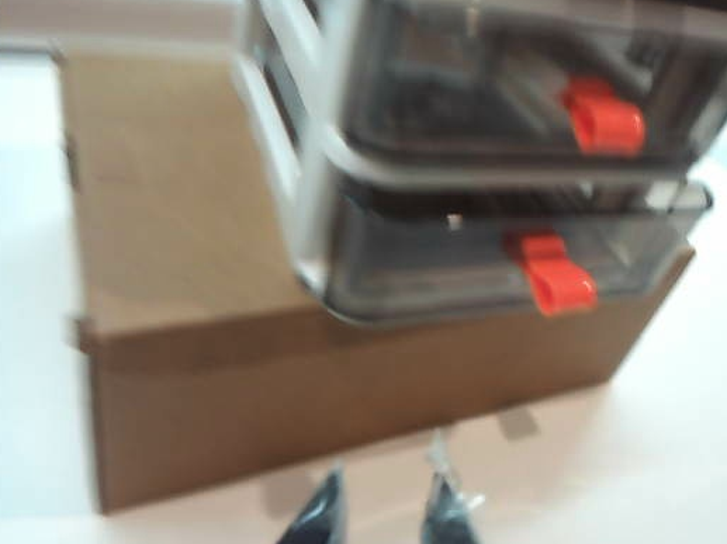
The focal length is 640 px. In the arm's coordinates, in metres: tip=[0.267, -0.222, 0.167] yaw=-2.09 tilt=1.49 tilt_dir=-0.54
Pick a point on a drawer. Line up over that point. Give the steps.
Drawer: at (414, 255)
Where the gripper would land: below the image
Error right in the image ≈ 0.003 m
Error up in the image ≈ 0.096 m
Image right, in the arm's axes = (cos(yaw), sin(yaw)) = (cos(-2.09), sin(-2.09)) = (-0.496, -0.868)
Image up, in the arm's axes = (-sin(yaw), cos(yaw)) = (0.868, -0.496)
Move = error right × image right + error up × image up = 0.003 × (-0.496, -0.868) + 0.096 × (0.868, -0.496) = (0.082, -0.050) m
New position = tip + move = (0.267, -0.222) + (0.082, -0.050) = (0.349, -0.272) m
Length of the move = √(0.082² + (-0.050)²) = 0.096 m
Lined up before moving (within 0.02 m)? 0.096 ≥ 0.02, so no
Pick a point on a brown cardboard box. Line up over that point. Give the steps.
Brown cardboard box: at (225, 377)
Where the gripper would land: below the image
Error right in the image ≈ -0.044 m
Error up in the image ≈ 0.079 m
Image right, in the arm's axes = (cos(yaw), sin(yaw)) = (cos(-2.09), sin(-2.09)) = (-0.496, -0.868)
Image up, in the arm's axes = (-sin(yaw), cos(yaw)) = (0.868, -0.496)
Move = error right × image right + error up × image up = -0.044 × (-0.496, -0.868) + 0.079 × (0.868, -0.496) = (0.090, -0.001) m
New position = tip + move = (0.267, -0.222) + (0.090, -0.001) = (0.357, -0.223) m
Length of the move = √(0.090² + (-0.001)²) = 0.090 m
Lined up before moving (within 0.02 m)? 0.090 ≥ 0.02, so no
